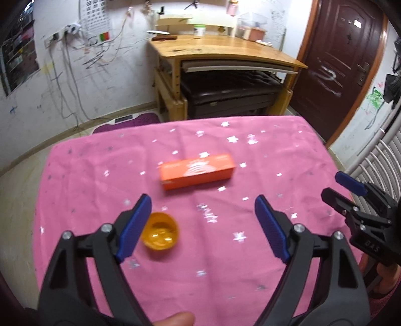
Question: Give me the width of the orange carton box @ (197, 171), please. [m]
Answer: about 0.032 m

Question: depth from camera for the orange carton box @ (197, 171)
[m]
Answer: about 0.182 m

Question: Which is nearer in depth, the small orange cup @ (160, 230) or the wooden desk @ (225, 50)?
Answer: the small orange cup

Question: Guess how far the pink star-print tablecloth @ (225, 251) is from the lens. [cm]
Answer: about 14.9 cm

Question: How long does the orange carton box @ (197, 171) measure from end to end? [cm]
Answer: about 9.4 cm

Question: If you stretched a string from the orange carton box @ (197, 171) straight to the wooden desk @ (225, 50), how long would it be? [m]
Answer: about 0.787 m

